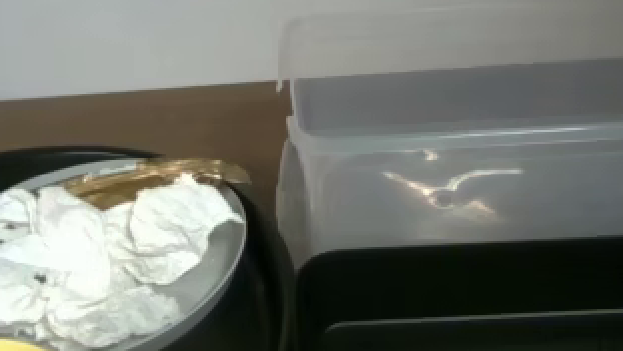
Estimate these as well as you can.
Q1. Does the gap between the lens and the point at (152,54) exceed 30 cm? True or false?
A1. true

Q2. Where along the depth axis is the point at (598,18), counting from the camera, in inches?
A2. 19.2

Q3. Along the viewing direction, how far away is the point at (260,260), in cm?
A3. 37.5

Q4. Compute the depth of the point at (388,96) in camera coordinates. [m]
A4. 0.482

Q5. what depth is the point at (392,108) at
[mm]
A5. 487

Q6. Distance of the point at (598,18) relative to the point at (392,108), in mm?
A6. 166

